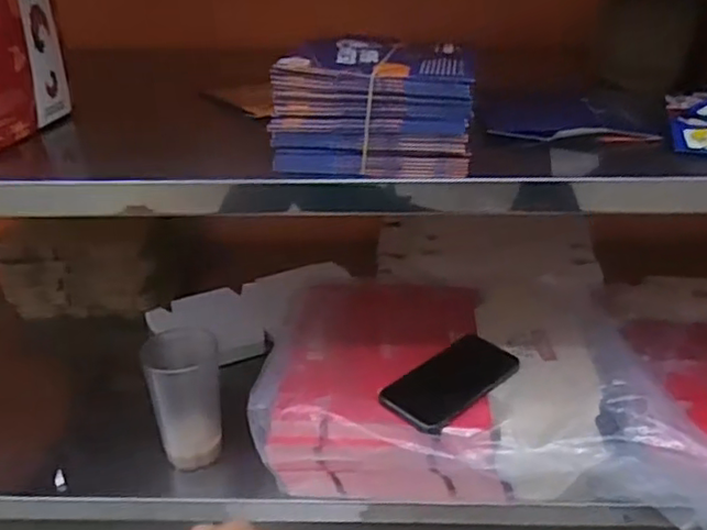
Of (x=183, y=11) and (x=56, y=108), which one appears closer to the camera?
(x=56, y=108)

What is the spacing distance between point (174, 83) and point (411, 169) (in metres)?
0.493

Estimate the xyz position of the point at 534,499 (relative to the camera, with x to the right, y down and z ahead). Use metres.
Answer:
(0.197, 0.255, 0.730)

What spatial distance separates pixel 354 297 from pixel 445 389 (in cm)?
27.4

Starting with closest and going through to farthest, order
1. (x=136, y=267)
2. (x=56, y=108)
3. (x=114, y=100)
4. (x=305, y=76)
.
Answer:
(x=305, y=76) < (x=56, y=108) < (x=114, y=100) < (x=136, y=267)

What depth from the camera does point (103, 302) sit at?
1086mm

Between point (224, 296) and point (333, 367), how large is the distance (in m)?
0.325

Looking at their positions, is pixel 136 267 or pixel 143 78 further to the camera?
pixel 136 267

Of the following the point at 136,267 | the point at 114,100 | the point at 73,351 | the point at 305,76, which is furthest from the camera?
the point at 73,351

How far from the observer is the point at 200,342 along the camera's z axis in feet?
2.447

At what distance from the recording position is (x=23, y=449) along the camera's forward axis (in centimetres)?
116.4

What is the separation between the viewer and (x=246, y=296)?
41.68 inches

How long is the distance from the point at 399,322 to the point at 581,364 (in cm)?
23.5

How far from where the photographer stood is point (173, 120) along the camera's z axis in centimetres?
92.9

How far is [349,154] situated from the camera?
1.857 feet

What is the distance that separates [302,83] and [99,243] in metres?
0.648

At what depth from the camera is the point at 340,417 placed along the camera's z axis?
0.698 meters

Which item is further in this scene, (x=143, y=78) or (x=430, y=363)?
(x=143, y=78)

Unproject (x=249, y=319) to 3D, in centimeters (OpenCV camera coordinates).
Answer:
(-15.5, 8.1, 100.1)

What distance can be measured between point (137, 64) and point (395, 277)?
481 mm

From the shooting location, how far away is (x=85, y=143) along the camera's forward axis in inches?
35.63

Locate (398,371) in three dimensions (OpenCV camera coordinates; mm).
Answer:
(52, 123, 780)

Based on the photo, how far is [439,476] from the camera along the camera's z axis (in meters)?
0.715
